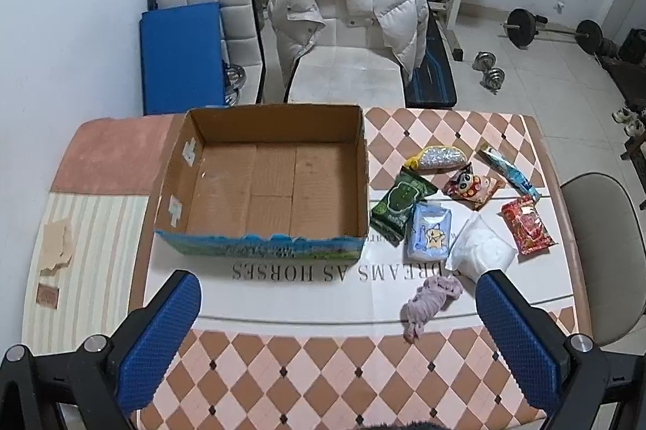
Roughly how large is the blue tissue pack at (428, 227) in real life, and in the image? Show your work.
Real size ≈ 10.9 cm
Edge pixels: (426, 263), (430, 201)
Size in the image = √((430 - 426)² + (263 - 201)²) = 62 px
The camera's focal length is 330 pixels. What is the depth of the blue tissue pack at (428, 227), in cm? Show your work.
Depth = focal length · real size / size in the image = 330 · 10.9 / 62 = 58.0 cm
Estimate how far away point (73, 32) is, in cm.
61.9
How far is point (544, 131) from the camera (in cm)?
164.4
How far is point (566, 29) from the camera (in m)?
2.18
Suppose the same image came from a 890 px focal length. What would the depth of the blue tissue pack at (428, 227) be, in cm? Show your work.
Depth = focal length · real size / size in the image = 890 · 10.9 / 62 = 156.5 cm
